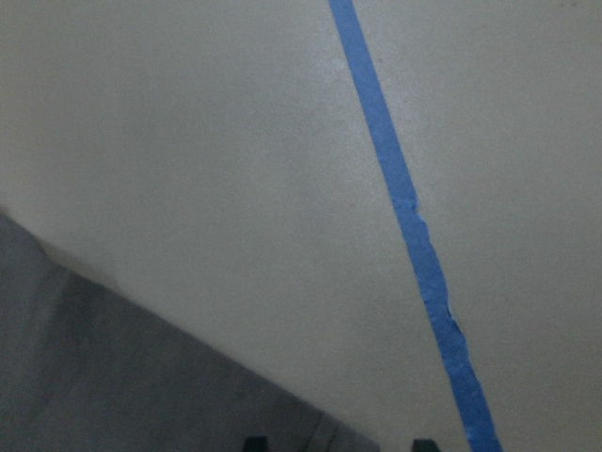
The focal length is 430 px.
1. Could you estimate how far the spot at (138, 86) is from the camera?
206 millimetres
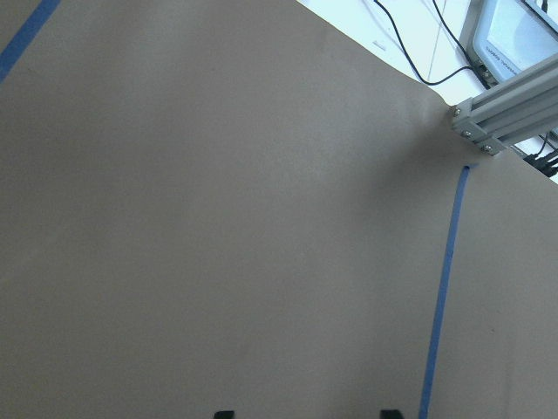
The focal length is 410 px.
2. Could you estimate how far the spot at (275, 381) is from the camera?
297 millimetres
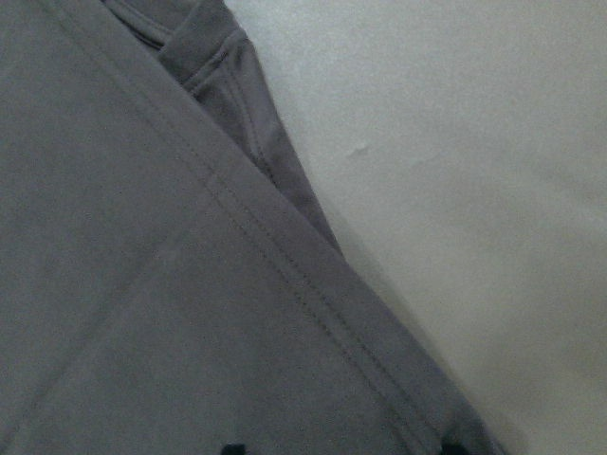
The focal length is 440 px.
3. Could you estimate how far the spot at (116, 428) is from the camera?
169 millimetres
